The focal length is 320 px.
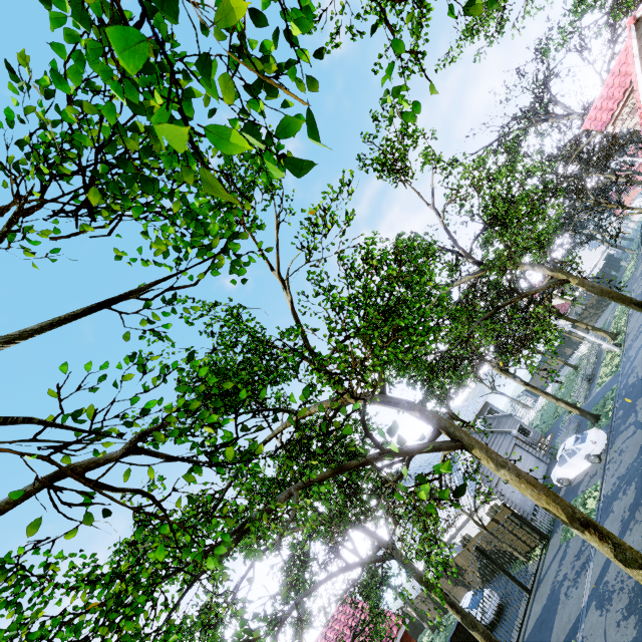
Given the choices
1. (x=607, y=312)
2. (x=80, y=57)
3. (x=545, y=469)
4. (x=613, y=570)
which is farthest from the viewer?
(x=607, y=312)

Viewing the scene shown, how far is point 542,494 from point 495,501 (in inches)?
724

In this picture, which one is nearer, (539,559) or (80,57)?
(80,57)

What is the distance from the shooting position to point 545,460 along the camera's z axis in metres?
24.3

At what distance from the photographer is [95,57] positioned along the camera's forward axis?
153 cm

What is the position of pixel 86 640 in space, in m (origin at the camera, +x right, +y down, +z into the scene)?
(-2.95, 4.03, 4.05)

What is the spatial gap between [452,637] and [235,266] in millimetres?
19341

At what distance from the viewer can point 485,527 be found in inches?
790

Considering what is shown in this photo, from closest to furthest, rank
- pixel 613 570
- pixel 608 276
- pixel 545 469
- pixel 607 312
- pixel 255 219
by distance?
1. pixel 255 219
2. pixel 613 570
3. pixel 545 469
4. pixel 607 312
5. pixel 608 276

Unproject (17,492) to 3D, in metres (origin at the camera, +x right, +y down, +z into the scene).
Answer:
(-2.36, 1.33, 2.50)

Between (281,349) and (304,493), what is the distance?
4.80 m

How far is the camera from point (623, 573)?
11266mm

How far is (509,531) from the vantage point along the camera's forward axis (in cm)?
1970

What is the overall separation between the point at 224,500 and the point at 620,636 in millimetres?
12915

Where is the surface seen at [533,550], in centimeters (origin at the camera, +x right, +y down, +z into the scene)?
(1255, 1356, 1898)

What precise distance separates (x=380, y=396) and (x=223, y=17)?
31.3 feet

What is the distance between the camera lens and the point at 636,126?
1664 centimetres

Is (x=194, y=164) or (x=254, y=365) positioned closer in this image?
(x=194, y=164)

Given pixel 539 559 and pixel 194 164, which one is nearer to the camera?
pixel 194 164

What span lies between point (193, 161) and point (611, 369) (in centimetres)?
3490

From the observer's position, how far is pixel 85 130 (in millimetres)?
4020

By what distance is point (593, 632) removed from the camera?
10930mm

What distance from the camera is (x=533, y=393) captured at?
5753cm
